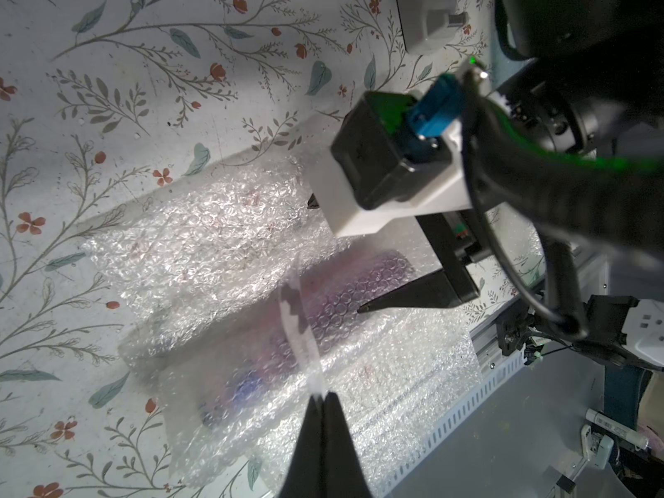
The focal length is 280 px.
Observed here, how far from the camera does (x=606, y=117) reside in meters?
0.128

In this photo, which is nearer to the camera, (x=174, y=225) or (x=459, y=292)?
(x=459, y=292)

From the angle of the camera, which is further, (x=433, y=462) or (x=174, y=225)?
(x=433, y=462)

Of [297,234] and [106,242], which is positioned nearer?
[106,242]

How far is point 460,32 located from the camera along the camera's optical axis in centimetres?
33.7

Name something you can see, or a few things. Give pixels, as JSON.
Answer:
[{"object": "thin clear strip", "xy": [298, 328]}]

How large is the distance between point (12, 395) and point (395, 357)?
1.118 ft

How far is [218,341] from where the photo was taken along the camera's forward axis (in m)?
0.230

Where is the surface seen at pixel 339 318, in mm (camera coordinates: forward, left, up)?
(241, -6, -56)

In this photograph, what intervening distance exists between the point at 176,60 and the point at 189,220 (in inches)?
4.31

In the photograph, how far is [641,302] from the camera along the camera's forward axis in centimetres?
35.3

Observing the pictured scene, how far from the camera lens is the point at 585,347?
0.404 meters

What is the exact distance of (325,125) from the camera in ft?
0.871

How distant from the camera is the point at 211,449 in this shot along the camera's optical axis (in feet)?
0.596

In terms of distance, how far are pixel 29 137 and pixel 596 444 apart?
1074mm

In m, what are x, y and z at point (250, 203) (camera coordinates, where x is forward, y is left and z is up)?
(0.240, 0.071, 0.037)

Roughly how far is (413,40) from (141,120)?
0.266 metres

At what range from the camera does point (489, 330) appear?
447mm
